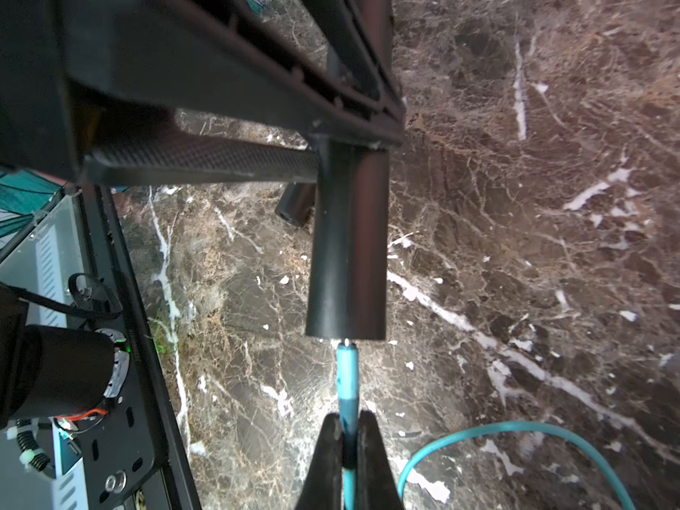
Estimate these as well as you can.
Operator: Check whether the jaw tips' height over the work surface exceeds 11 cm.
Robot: No
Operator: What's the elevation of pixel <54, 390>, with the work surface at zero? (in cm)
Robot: Its height is 5.1 cm.
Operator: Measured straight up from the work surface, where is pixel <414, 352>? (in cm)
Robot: Its height is 0.0 cm.
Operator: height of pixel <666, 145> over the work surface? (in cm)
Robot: Its height is 0.0 cm.
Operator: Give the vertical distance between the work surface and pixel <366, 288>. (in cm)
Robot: Its height is 10.9 cm.
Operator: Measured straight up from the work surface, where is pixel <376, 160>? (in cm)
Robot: Its height is 11.4 cm.
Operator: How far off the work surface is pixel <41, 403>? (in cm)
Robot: It's 5.4 cm up.
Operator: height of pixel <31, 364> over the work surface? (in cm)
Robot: It's 6.8 cm up.
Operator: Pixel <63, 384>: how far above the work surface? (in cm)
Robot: Its height is 4.7 cm.
